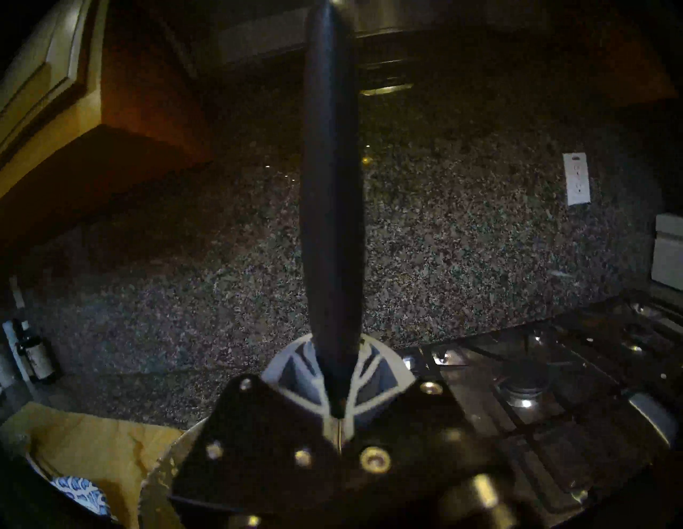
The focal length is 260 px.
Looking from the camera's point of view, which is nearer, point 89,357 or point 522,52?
point 522,52

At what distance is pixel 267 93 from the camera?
18.38 inches

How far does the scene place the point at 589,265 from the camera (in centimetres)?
51.1

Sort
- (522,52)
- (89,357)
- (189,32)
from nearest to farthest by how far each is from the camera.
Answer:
1. (189,32)
2. (522,52)
3. (89,357)

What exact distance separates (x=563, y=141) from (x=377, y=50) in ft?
1.414

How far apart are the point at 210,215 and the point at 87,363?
2.018ft

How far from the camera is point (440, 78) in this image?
17.75 inches

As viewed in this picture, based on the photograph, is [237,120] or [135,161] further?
[237,120]

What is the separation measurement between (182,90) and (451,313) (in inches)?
26.60

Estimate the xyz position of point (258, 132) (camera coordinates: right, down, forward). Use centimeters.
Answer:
(-15.3, -25.1, 48.4)

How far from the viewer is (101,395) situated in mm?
517

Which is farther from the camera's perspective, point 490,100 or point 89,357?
point 89,357

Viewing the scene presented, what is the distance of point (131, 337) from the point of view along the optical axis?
1.916 ft

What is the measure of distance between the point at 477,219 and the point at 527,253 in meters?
0.141

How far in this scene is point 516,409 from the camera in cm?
30.1

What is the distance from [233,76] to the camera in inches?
17.41

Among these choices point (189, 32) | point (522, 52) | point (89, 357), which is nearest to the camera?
point (189, 32)

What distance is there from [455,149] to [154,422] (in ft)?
2.563

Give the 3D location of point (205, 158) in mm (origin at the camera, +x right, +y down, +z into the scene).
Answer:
(-257, -202, 479)

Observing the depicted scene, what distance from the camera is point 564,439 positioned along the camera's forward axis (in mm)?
250

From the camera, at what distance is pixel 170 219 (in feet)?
1.714

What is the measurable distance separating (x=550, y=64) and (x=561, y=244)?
397 mm

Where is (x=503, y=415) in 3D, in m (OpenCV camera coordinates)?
(0.217, 0.200, 0.299)
